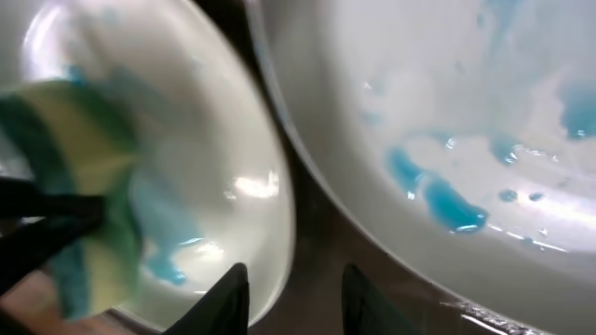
What left/right and up/down correction puts the sponge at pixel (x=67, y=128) dead ahead of the jaws? A rough figure will do. -> 10 cm to the left, 3 cm up
